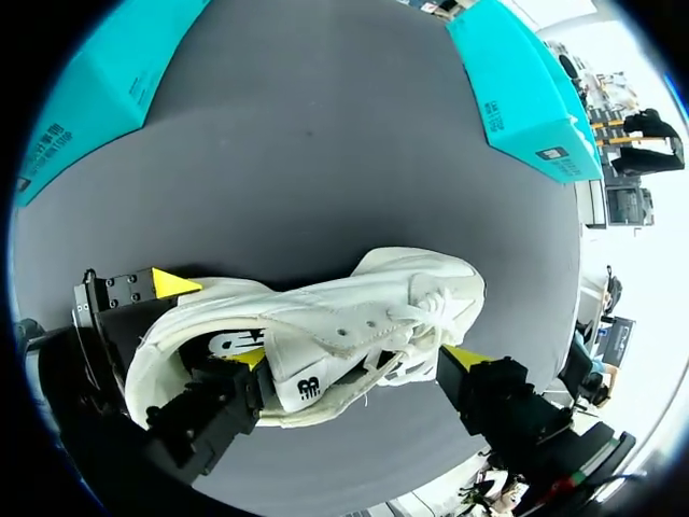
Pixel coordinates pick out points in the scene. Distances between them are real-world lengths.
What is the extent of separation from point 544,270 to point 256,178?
19.89 inches

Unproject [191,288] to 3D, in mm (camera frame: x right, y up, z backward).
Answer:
(-113, -15, -119)

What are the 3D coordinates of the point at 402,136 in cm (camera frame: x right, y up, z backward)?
(4.3, 13.5, -20.8)

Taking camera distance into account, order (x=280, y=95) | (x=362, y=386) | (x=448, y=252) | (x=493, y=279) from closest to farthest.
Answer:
(x=362, y=386)
(x=280, y=95)
(x=448, y=252)
(x=493, y=279)

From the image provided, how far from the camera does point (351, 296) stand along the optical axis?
0.114 m

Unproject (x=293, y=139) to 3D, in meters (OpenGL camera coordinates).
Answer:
(-0.059, 0.110, -0.170)

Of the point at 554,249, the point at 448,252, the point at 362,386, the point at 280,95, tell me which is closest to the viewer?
the point at 362,386

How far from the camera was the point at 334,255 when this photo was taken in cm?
19.3

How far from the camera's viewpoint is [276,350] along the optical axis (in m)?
0.091

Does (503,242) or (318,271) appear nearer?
(318,271)

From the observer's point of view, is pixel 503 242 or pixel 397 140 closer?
pixel 397 140

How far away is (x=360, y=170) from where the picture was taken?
0.639 ft

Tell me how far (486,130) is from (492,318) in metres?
0.278

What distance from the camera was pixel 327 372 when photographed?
0.335 feet

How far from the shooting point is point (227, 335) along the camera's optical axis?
0.427ft

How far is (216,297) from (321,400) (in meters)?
0.094

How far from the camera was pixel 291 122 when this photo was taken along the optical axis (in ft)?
0.546

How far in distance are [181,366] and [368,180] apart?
0.721ft

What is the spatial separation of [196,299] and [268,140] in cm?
14.0

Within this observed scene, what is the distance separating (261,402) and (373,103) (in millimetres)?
260

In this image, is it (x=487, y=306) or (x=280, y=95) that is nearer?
(x=280, y=95)

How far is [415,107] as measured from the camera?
0.210 metres

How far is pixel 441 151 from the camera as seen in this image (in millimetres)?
228
